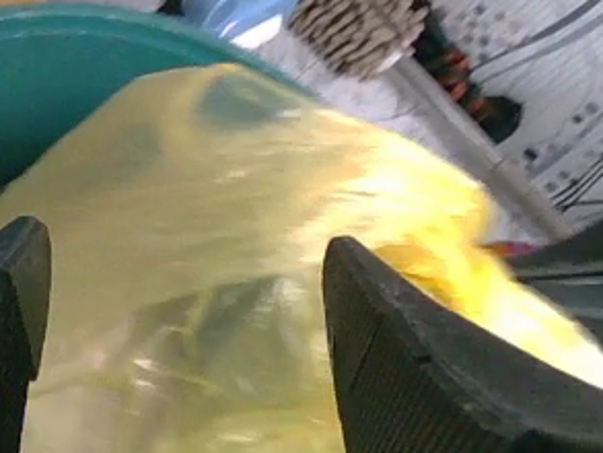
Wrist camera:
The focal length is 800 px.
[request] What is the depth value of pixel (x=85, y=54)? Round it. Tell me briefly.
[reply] Relative to the camera, pixel (x=85, y=54) sits at a depth of 0.30 m.
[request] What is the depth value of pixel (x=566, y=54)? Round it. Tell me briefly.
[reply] Relative to the camera, pixel (x=566, y=54) sits at a depth of 0.80 m.
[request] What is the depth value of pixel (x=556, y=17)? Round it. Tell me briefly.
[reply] Relative to the camera, pixel (x=556, y=17) sits at a depth of 0.79 m.
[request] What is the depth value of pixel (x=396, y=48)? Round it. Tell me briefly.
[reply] Relative to the camera, pixel (x=396, y=48) sits at a depth of 0.73 m.
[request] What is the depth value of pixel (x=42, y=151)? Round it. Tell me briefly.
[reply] Relative to the camera, pixel (x=42, y=151) sits at a depth of 0.32 m.
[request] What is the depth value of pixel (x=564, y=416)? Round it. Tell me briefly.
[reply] Relative to the camera, pixel (x=564, y=416) sits at a depth of 0.07 m.
